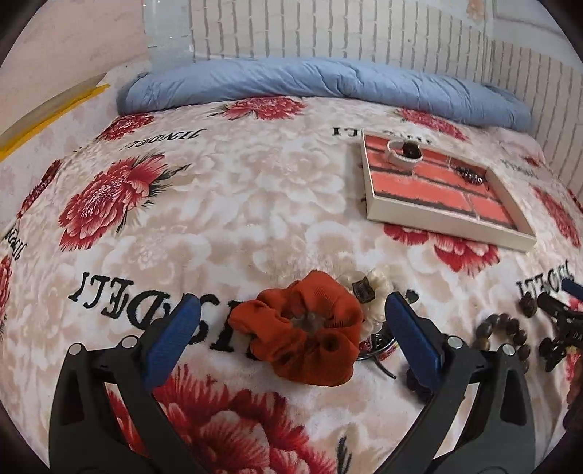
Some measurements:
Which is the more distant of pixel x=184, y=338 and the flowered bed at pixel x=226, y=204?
flowered bed at pixel x=226, y=204
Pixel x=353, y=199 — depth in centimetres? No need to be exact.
30
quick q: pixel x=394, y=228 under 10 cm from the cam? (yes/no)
no
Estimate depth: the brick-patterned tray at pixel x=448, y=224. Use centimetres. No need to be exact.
24
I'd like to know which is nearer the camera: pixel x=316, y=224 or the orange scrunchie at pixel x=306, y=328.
orange scrunchie at pixel x=306, y=328
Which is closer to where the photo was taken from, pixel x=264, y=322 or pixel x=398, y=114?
pixel x=264, y=322
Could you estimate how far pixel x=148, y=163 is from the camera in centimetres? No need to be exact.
38
